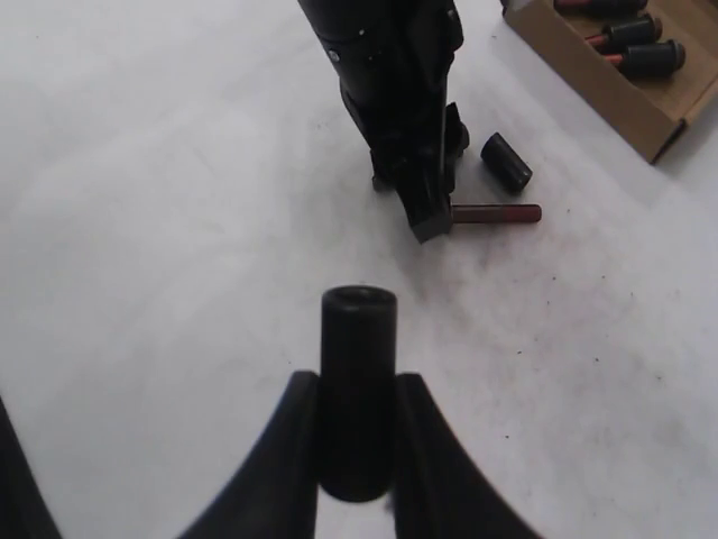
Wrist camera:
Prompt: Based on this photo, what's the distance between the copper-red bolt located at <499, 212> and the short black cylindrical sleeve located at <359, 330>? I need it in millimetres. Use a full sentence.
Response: A straight line from the copper-red bolt located at <499, 212> to the short black cylindrical sleeve located at <359, 330> would be 264 mm long.

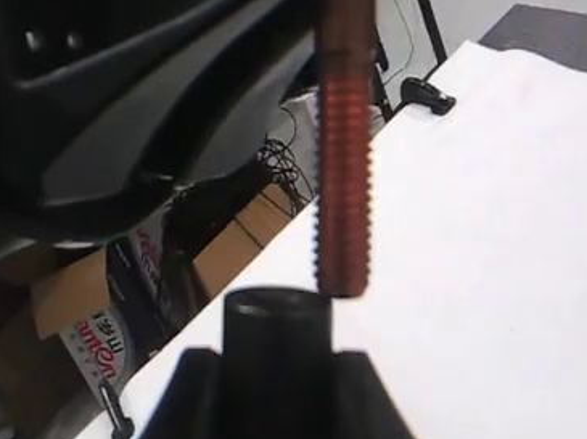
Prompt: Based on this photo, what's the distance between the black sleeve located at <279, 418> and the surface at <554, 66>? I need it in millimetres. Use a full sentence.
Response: A straight line from the black sleeve located at <279, 418> to the surface at <554, 66> would be 654 mm long.

